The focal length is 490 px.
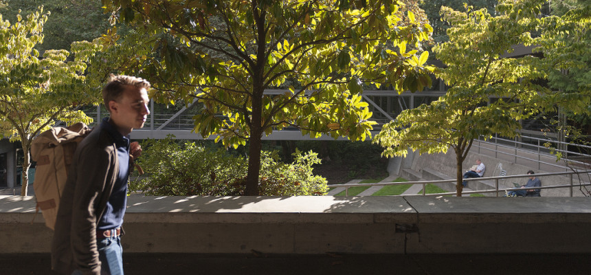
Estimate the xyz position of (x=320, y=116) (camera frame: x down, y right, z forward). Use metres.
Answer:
(-0.29, 0.34, 6.67)

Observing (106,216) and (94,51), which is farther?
(94,51)

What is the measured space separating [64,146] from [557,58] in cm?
946

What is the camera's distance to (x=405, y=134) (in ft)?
34.2

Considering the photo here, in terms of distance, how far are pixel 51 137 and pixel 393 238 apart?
11.0ft

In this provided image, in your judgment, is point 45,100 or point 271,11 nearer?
point 271,11

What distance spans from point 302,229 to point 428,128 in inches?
228

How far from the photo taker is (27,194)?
2492cm

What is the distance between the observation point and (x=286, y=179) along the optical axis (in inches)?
299

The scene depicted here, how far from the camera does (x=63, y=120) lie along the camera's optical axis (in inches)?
554

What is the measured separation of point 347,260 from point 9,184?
29.7 metres

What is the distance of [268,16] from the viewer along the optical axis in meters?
6.66

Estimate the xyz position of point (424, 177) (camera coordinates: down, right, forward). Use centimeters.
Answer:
(206, 661, 2498)

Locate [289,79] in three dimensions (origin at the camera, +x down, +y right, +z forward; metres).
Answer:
(-3.80, -0.38, 31.88)

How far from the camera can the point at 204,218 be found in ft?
15.0

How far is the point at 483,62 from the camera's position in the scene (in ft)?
31.0

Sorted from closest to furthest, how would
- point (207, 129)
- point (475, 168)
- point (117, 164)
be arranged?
point (117, 164) < point (207, 129) < point (475, 168)

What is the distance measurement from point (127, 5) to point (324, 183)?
4.46 meters

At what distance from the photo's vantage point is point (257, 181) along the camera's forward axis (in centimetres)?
636

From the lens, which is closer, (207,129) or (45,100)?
(207,129)

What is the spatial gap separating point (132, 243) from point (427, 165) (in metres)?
23.9

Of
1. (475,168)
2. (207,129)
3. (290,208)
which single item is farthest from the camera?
(475,168)

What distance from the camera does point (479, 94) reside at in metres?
9.03
